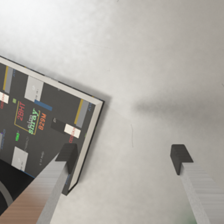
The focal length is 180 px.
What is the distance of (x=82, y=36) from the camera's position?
202 mm

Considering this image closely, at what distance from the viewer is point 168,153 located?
197 mm

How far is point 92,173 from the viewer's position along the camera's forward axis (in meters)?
0.236

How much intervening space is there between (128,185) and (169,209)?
5.5 centimetres

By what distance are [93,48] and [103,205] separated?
0.648 feet

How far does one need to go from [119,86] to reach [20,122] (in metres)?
0.125

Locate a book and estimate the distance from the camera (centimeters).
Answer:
(30, 115), 21.5 centimeters

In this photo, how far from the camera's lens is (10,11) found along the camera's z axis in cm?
22.6

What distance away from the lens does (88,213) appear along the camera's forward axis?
252mm

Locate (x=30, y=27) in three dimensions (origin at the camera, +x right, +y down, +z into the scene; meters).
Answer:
(-0.096, -0.101, 0.222)

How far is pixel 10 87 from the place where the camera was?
0.709ft

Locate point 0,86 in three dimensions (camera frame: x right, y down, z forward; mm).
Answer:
(-130, -30, 221)

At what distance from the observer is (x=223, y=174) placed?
0.596 ft

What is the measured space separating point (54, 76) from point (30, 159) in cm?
10.7

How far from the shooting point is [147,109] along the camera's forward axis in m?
0.195
